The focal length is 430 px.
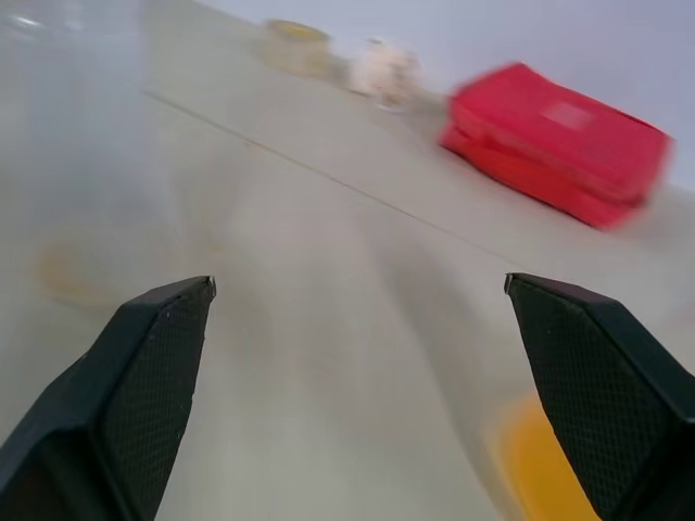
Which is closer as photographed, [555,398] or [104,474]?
[104,474]

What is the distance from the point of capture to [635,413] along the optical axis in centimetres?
6.1

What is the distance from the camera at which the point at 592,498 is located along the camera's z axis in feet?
0.23

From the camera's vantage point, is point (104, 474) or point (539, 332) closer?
point (104, 474)

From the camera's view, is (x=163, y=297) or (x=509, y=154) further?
(x=509, y=154)

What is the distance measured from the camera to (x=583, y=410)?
72 millimetres

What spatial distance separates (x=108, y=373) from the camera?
6.0cm

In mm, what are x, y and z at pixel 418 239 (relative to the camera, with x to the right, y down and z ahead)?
(65, -18, 361)

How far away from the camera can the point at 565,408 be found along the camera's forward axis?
3.07 inches

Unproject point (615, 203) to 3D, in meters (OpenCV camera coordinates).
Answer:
(0.293, -0.061, 0.453)

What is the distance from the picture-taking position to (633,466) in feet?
0.20

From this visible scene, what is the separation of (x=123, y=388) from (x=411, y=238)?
0.32 m

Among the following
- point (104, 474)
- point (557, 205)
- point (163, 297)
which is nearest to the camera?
point (104, 474)

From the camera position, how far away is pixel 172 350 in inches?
2.99

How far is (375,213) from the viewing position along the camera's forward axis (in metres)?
0.38

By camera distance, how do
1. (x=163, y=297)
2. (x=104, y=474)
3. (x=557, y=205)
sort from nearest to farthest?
(x=104, y=474) < (x=163, y=297) < (x=557, y=205)

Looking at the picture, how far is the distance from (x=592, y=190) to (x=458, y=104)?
0.17 m

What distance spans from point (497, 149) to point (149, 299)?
47.5 cm

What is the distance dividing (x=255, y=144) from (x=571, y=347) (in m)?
0.39

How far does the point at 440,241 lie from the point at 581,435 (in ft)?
0.98

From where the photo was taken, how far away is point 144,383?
0.215 feet

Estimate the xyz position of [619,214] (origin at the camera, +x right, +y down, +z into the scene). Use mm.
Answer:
(300, -50, 456)
